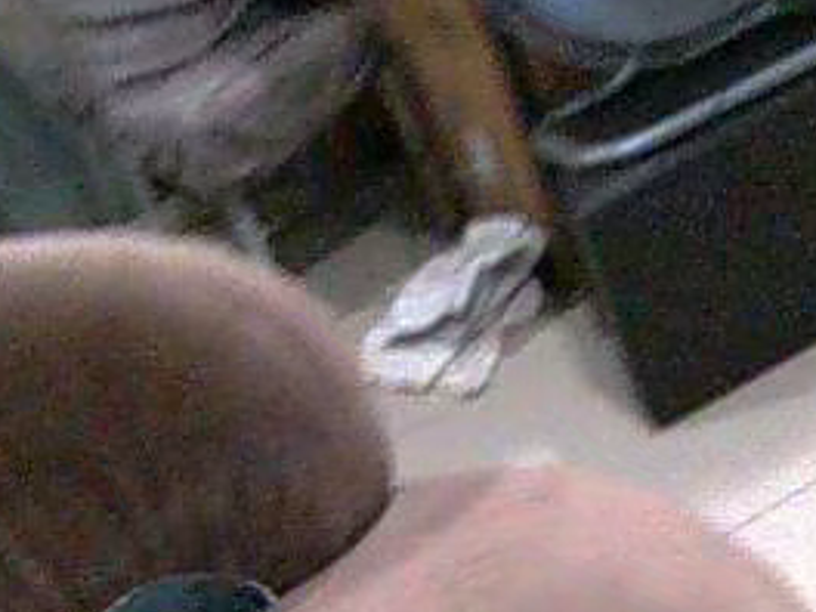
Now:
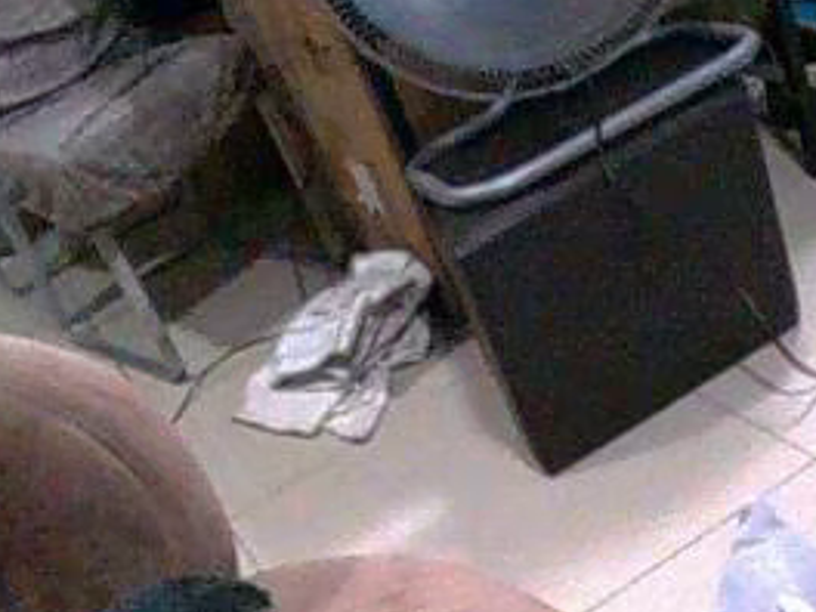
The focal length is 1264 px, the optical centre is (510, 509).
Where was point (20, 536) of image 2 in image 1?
[213, 422]
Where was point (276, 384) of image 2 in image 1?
[391, 342]
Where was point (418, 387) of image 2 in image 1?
[529, 348]
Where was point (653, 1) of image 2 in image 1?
out of view
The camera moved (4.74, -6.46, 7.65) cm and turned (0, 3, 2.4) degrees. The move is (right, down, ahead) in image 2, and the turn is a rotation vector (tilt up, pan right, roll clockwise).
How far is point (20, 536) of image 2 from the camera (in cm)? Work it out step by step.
Same point in image 1: (213, 422)
Lens distortion: small
Corrected for the turn = (213, 422) rotated by (0, -3, -2.4) degrees = (139, 435)
Disparity in x = 139 - 20 = 119 px
Pixels from centre = 139 - 510 = -371 px
Depth = (focal length * move right - pixels from centre * move ahead) / disparity = (1264 * 4.74 - (-371) * 7.65) / 119 = (5991.36 - (-2838.15)) / 119 = 8829.51 / 119 = 74.2 cm
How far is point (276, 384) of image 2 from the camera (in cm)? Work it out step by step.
Same point in image 1: (391, 342)
Lens distortion: small
Corrected for the turn = (391, 342) rotated by (0, -3, -2.4) degrees = (317, 347)
Disparity in x = 317 - 276 = 41 px
Pixels from centre = 317 - 510 = -193 px
Depth = (focal length * move right - pixels from centre * move ahead) / disparity = (1264 * 4.74 - (-193) * 7.65) / 41 = (5991.36 - (-1476.45)) / 41 = 7467.81 / 41 = 182.1 cm
